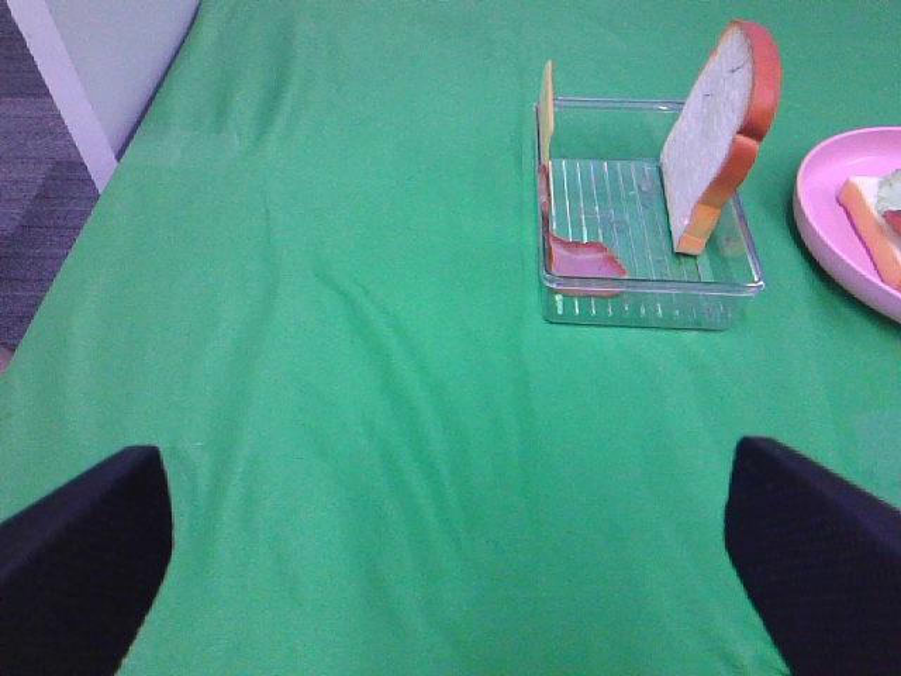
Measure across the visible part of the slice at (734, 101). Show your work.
True size ~ 14.0 cm
Opposite edges: (671, 229), (769, 32)
Size in pixels = sqrt((769 - 671)**2 + (229 - 32)**2) = 220 px
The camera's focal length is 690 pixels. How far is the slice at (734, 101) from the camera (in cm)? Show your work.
Depth = focal length * true size / size in pixels = 690 * 14.0 / 220 = 43.9 cm
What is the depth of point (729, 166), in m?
0.438
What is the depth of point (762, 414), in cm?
41.8
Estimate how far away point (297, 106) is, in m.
0.611
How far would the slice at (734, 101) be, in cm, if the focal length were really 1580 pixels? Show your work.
Depth = focal length * true size / size in pixels = 1580 * 14.0 / 220 = 100.5 cm
